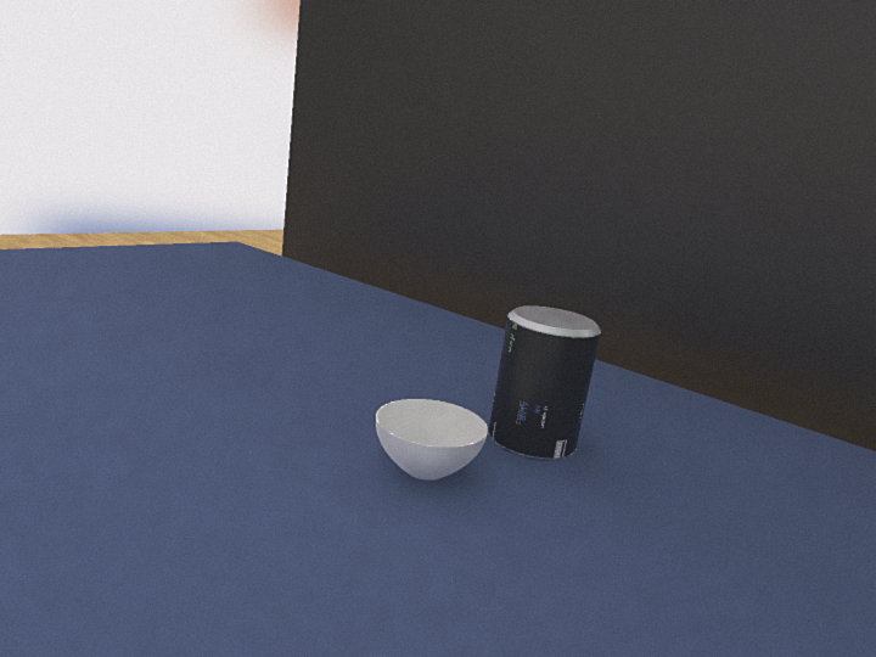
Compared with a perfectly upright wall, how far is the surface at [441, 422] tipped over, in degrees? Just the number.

27

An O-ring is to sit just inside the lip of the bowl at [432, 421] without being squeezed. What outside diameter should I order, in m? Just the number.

0.079

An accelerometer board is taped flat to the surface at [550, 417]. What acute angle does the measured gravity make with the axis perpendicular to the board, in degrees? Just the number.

90

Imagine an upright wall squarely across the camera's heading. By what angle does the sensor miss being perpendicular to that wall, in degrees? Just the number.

74

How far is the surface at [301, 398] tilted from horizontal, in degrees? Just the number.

0

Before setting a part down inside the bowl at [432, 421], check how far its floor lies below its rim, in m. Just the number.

0.031

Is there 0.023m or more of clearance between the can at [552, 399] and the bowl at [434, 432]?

yes

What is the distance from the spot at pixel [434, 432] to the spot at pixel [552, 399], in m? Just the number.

0.094

